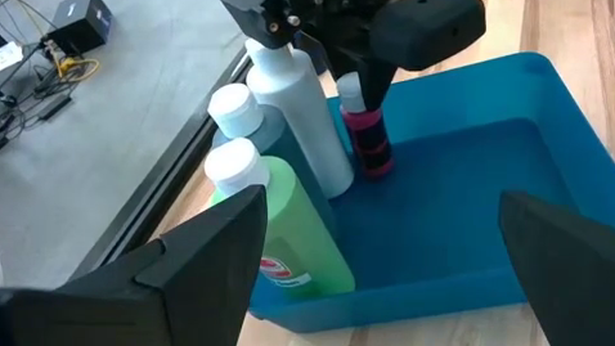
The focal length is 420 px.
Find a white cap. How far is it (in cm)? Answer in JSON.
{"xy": [234, 166], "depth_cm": 20.4}
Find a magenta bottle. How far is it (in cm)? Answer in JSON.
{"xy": [363, 121], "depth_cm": 33.7}
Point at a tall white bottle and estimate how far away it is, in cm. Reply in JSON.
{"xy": [283, 82], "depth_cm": 28.9}
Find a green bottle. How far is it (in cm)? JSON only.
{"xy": [304, 266], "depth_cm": 25.0}
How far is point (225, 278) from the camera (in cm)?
8.0
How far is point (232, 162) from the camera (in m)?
0.206
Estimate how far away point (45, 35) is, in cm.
284.9
